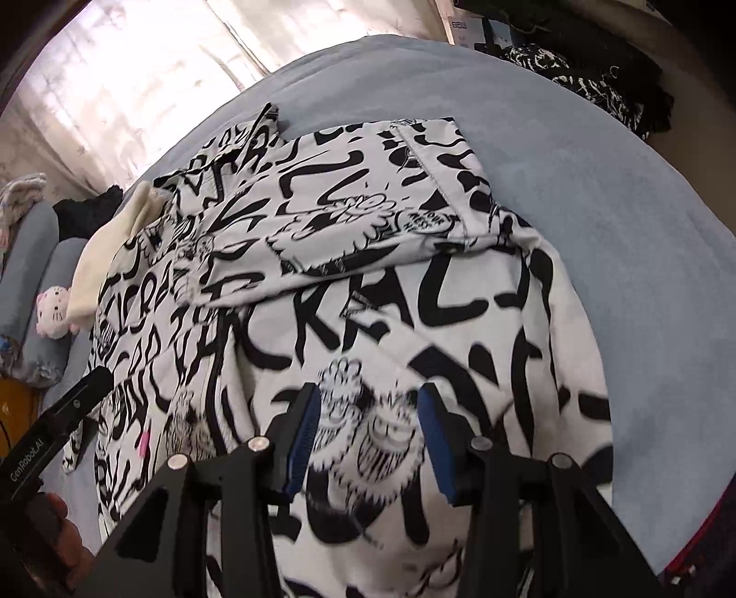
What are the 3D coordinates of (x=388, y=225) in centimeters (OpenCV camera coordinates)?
(1.8, -7.6, 22.4)

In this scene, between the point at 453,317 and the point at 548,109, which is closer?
the point at 453,317

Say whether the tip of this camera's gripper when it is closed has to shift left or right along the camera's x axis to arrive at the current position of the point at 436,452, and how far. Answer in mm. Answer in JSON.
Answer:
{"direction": "right", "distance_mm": 23}

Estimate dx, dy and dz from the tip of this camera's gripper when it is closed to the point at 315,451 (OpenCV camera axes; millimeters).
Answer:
(-32, 47, 30)

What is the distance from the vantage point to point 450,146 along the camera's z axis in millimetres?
252

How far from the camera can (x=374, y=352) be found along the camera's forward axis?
185mm

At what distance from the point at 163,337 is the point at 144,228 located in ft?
0.81

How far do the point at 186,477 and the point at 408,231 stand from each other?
0.21m

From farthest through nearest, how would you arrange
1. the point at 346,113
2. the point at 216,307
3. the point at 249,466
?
the point at 346,113 > the point at 216,307 > the point at 249,466

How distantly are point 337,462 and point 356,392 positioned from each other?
4.6cm

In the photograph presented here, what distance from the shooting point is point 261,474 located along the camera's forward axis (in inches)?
2.58

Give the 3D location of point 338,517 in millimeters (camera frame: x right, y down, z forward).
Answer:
(-15, 107, 122)

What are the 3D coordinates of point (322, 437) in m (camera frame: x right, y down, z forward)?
(-0.028, 0.076, 0.164)

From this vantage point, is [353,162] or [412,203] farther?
[353,162]

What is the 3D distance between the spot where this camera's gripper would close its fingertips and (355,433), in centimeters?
4.4

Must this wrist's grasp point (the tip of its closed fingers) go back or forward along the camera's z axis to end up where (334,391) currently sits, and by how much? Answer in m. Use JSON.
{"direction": "forward", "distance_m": 0.053}

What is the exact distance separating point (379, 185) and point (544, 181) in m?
0.16

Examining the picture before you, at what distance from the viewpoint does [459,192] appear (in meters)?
0.21

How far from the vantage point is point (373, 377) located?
0.17 m

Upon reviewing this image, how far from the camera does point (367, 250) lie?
0.22m

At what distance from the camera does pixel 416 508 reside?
0.11 metres

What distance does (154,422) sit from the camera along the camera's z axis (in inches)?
9.42

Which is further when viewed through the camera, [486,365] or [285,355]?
[285,355]

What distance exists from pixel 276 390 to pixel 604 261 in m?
0.26

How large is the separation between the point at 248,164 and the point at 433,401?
47.1 centimetres

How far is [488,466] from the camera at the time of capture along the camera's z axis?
0.207 feet

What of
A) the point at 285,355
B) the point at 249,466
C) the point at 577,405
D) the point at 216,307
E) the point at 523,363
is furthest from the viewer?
the point at 216,307
